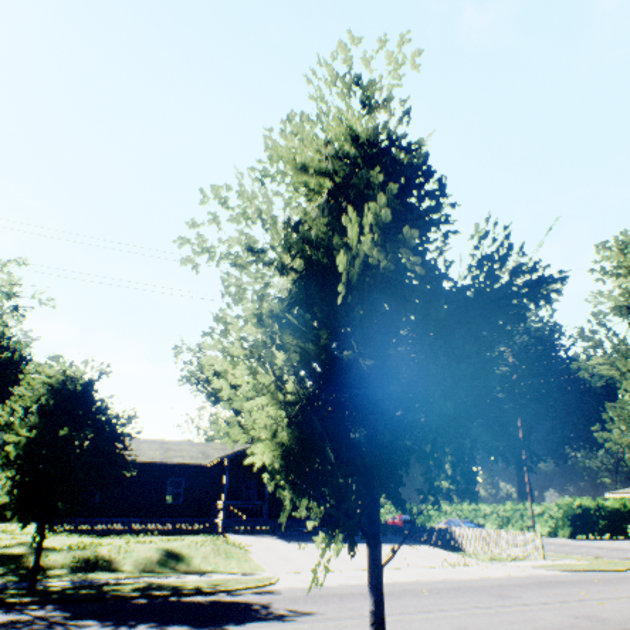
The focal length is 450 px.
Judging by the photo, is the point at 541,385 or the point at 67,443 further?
the point at 67,443

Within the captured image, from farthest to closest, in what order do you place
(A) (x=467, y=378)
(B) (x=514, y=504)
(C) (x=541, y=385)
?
(B) (x=514, y=504) → (C) (x=541, y=385) → (A) (x=467, y=378)

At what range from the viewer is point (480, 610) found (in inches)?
395

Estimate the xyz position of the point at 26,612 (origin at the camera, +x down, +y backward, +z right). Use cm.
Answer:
(672, -994, -651)

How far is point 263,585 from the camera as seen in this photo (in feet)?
42.8

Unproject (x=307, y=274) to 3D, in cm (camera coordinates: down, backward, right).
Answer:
(-41, -478, -7)

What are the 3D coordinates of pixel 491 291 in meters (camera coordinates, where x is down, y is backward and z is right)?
(-0.26, -5.23, 2.05)

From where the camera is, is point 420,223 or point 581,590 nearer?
point 420,223

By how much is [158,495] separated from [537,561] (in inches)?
884

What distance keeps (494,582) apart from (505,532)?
943cm

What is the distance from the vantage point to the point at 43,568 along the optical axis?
16.0 m

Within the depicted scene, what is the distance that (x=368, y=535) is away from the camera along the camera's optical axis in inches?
165

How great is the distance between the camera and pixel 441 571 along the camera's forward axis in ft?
53.1

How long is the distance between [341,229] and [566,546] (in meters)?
32.9

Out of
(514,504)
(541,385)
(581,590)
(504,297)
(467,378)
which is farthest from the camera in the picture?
(514,504)

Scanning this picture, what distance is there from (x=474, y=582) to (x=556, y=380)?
60.8 meters

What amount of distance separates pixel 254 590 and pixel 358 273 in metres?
11.8

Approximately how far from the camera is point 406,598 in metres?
11.4

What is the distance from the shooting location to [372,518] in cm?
434

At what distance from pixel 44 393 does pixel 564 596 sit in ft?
50.6

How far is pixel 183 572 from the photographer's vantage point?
1616cm

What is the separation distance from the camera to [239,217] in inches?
197

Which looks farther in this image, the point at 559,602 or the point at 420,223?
the point at 559,602
